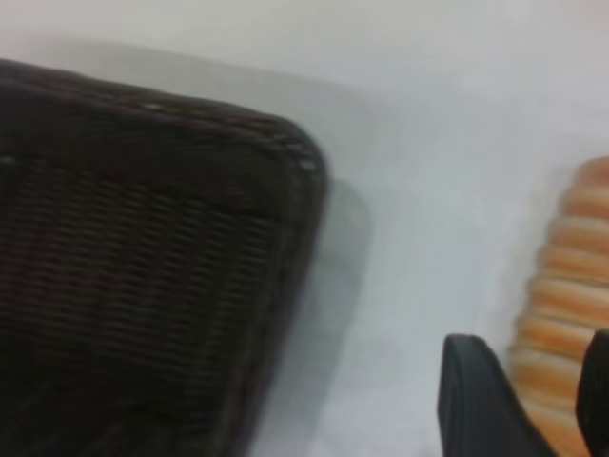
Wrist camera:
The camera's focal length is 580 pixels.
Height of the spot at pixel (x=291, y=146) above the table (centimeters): 9
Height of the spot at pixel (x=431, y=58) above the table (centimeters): 0
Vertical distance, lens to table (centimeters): 32
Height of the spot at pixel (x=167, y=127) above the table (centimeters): 9
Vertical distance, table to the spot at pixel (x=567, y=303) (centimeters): 4
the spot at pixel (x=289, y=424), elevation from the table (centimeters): 0
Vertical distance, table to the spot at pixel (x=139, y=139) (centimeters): 7
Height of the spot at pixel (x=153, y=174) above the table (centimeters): 3
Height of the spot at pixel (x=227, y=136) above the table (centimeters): 9
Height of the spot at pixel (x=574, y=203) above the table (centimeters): 4
